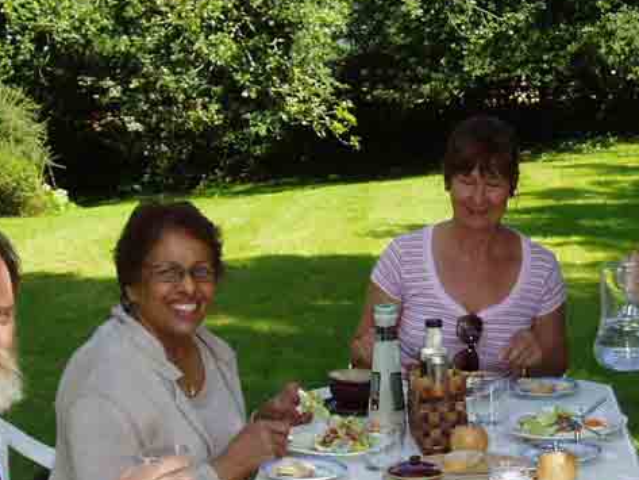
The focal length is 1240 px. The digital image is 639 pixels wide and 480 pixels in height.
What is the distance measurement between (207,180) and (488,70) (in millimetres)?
4982

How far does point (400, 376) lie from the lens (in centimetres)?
350

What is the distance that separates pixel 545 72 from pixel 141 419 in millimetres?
18881

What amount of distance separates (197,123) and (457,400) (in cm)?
1627

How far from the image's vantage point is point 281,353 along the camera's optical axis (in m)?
7.96

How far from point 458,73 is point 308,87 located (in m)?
2.85

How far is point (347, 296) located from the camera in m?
9.57

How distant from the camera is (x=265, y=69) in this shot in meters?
19.0

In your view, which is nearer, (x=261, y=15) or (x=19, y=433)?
(x=19, y=433)

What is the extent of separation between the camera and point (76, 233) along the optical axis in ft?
45.4

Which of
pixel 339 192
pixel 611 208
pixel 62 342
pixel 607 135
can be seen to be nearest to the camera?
pixel 62 342

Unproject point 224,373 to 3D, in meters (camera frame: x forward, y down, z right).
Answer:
(3.74, 0.40, -0.28)

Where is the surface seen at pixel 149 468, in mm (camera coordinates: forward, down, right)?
(2170, 395, -293)

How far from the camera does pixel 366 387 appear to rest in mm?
3729

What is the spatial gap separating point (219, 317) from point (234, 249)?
10.2ft

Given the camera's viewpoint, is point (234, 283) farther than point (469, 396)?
Yes

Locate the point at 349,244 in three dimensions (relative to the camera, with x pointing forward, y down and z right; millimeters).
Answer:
(12099, 40, 290)

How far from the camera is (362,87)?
21078mm

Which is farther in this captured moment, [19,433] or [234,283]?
[234,283]

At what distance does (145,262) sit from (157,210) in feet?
0.53

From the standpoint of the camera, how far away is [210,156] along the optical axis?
2030cm

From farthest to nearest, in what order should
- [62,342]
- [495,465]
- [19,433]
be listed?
[62,342]
[19,433]
[495,465]

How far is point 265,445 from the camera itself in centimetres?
319
